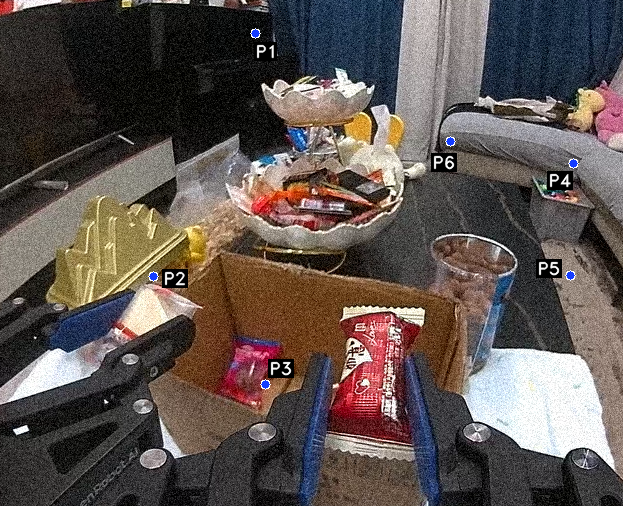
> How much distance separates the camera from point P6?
The distance between the lens and point P6 is 172.8 centimetres.
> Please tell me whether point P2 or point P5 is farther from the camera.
For point P2 versus point P5, the deeper object is point P5.
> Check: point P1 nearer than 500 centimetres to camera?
yes
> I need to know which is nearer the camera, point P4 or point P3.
Out of point P4 and point P3, closest to the camera is point P3.
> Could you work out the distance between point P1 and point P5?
In the real scene, point P1 and point P5 are separated by 255.1 centimetres, point to point.
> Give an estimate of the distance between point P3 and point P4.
The actual distance between point P3 and point P4 is close to 180.9 centimetres.
